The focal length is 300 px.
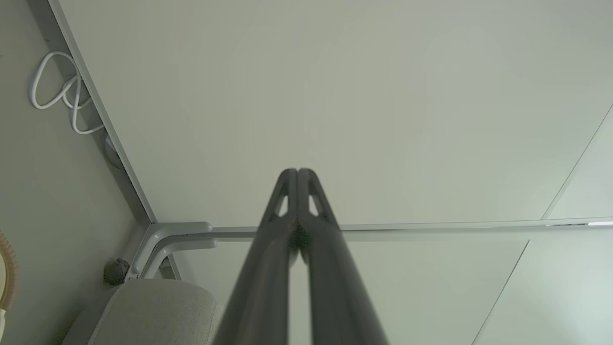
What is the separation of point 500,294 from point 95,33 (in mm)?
1473

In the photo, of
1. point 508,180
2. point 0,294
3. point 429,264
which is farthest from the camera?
point 429,264

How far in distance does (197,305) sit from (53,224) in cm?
35.4

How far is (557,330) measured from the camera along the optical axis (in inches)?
50.51

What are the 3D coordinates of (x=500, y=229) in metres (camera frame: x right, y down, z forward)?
(0.595, 0.175, 0.902)

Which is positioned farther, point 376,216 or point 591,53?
point 376,216

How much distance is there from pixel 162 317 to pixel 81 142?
45.4 cm

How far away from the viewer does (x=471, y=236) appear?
915 mm

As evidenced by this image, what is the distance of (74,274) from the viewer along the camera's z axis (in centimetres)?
67.3

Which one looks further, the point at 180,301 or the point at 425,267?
the point at 425,267

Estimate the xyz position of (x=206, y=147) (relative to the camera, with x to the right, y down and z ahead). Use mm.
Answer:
(-247, -64, 733)

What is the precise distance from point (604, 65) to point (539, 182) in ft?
1.090

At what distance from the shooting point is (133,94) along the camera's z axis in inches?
25.35

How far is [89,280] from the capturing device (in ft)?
2.366

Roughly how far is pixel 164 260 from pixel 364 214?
27.53 inches

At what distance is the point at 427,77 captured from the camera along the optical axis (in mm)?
625

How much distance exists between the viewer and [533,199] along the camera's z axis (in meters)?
0.849

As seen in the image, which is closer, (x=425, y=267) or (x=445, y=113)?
(x=445, y=113)

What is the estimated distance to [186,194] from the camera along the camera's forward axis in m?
0.833

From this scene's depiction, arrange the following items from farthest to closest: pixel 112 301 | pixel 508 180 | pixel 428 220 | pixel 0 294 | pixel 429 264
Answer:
pixel 429 264 > pixel 428 220 > pixel 508 180 > pixel 112 301 > pixel 0 294

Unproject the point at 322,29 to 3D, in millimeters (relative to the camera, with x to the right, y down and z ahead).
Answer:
(32, -282, 563)

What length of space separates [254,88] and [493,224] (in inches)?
32.08

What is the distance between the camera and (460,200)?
2.786 ft
